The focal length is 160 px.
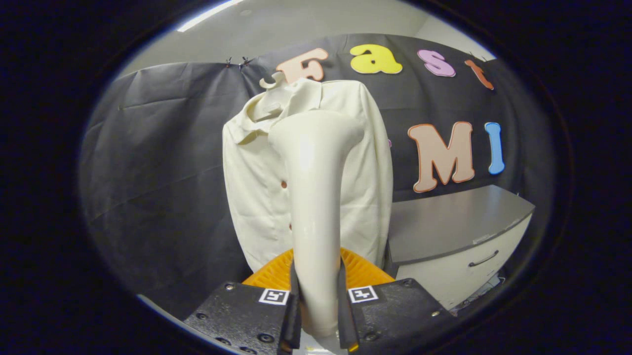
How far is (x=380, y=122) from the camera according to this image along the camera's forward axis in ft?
0.933

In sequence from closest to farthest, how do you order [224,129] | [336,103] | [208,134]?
[336,103]
[224,129]
[208,134]

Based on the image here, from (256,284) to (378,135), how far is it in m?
0.307

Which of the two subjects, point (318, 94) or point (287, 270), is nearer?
point (287, 270)

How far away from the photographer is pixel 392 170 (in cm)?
30.4

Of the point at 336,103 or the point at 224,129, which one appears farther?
the point at 224,129

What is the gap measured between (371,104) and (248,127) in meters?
0.264

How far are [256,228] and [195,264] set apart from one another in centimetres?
37.8

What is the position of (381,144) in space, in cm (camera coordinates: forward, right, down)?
(28.3, 11.6, -8.6)

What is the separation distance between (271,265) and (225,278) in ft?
2.000

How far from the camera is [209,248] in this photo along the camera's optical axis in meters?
0.445

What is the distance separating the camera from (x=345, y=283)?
3.01 inches

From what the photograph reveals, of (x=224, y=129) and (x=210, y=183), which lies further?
(x=210, y=183)

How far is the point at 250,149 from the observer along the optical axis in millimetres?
334

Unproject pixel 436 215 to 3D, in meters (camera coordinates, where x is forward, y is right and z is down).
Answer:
(0.368, 0.332, 0.102)

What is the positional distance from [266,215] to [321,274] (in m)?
0.286

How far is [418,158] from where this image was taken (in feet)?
1.837

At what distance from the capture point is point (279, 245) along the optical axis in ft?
1.146

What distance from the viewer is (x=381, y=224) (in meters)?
0.284

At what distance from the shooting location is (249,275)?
517mm

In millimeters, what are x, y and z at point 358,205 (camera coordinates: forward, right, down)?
(276, 67, 43)

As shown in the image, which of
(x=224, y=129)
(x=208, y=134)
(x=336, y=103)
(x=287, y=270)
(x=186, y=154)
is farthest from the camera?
(x=208, y=134)

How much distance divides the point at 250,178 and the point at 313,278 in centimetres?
31.6
